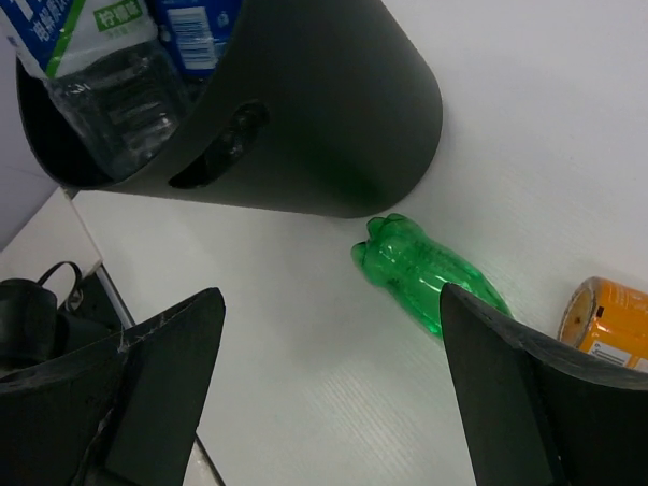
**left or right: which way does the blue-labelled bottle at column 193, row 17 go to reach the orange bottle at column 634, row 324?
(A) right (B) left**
A

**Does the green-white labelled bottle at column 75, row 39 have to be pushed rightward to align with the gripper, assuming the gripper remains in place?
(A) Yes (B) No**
A

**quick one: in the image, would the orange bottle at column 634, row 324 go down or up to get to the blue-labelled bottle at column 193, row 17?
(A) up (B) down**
A

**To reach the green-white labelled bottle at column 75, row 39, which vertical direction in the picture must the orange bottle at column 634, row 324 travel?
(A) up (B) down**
A

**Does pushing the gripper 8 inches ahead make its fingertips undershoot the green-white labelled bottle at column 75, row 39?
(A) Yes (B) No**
B

